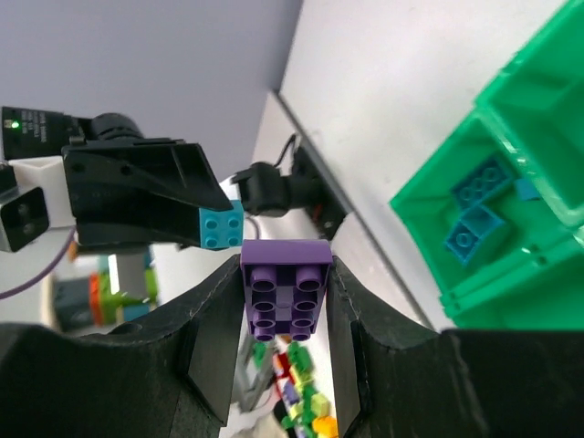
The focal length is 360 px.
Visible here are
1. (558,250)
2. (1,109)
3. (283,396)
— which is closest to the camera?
(558,250)

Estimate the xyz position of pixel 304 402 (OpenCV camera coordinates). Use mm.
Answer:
(12, 401, 769)

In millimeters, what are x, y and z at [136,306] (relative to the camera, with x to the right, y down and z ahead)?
(-1172, 641, 2567)

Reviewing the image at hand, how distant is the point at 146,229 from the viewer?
288 mm

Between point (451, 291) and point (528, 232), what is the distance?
0.302 ft

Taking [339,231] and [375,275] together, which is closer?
[375,275]

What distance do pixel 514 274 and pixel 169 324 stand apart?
0.887ft

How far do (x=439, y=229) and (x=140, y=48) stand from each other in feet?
2.044

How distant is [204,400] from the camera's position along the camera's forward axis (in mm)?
83

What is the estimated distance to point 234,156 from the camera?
932mm

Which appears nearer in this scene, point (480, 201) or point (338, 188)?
point (480, 201)

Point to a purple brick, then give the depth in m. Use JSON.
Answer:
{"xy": [286, 297], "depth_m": 0.141}

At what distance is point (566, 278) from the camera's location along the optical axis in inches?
11.79

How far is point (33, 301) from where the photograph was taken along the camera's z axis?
97.16 inches

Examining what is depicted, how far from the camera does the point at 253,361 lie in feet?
3.419

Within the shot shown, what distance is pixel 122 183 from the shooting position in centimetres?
26.7

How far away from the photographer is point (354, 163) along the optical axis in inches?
22.43

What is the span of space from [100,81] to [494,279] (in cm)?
73.8
